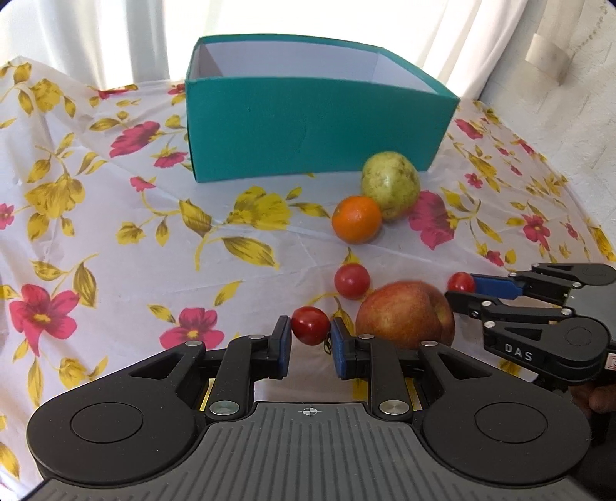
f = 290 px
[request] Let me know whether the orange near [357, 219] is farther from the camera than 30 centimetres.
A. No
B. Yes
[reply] A
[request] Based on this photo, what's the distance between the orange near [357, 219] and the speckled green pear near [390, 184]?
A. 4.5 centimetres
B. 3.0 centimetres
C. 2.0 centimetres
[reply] A
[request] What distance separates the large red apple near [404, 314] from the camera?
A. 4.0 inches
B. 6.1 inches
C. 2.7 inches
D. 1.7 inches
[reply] B
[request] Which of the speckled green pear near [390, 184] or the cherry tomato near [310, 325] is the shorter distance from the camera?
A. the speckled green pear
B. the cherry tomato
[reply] B
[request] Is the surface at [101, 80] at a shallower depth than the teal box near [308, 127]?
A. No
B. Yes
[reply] A
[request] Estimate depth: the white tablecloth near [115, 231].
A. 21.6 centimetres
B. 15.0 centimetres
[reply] A
